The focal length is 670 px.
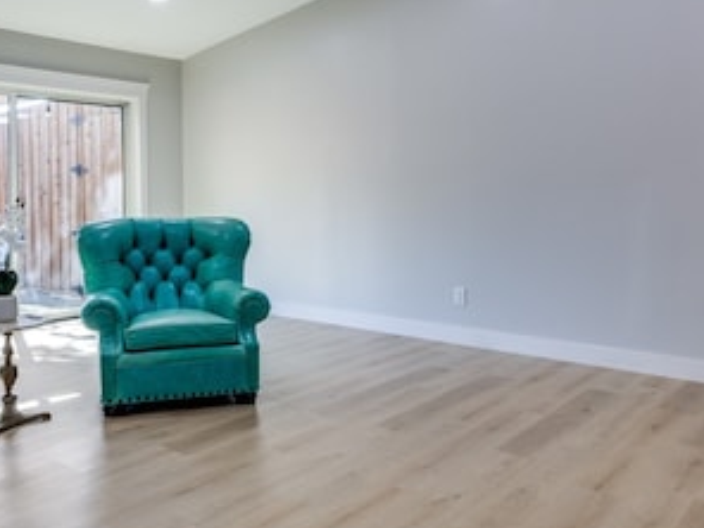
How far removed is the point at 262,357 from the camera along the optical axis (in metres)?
4.61

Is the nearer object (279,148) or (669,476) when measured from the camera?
(669,476)

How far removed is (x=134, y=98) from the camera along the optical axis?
241 inches

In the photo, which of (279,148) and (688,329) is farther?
(279,148)

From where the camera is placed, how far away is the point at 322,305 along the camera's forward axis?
19.4 ft

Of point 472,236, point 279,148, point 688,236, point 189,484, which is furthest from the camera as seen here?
point 279,148

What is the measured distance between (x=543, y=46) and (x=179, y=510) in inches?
145

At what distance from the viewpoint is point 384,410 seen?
12.0 feet

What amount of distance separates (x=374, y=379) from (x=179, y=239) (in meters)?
1.48

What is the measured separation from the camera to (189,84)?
6.56 m

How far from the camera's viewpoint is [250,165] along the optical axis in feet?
20.4

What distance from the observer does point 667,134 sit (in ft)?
13.9

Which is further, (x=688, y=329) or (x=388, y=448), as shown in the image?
(x=688, y=329)

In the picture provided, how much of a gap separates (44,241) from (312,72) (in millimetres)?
2964

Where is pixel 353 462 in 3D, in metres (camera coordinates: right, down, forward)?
(-0.01, 0.83, 2.96)

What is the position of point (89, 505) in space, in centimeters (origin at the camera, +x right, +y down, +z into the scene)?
(-99, 89, 247)

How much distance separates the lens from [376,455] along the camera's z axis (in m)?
3.04

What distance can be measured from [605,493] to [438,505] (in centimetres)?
65

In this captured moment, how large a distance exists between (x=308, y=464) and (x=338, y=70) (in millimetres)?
3599

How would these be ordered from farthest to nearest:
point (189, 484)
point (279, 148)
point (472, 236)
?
point (279, 148) → point (472, 236) → point (189, 484)

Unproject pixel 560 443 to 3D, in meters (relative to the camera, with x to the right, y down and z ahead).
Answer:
(0.92, 0.80, 3.26)

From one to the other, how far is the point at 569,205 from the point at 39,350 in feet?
12.6

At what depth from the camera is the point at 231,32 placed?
19.7ft
